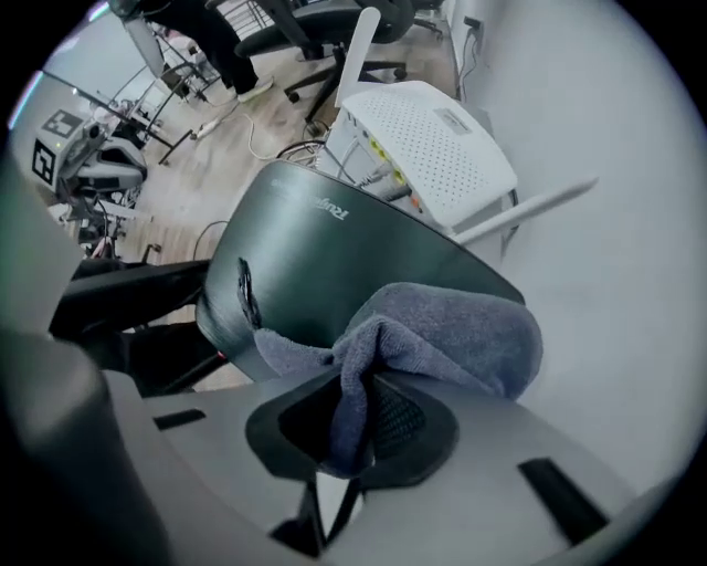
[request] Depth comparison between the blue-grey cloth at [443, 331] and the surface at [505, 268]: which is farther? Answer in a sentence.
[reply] My answer is the surface at [505, 268].
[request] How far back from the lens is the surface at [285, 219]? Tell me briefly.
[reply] Close to 11.2 cm.
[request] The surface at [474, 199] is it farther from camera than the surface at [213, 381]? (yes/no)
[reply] no
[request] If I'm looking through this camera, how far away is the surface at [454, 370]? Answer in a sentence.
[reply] I'd estimate 7.8 cm.
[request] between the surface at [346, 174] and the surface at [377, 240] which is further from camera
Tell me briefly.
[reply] The surface at [346, 174], by depth.
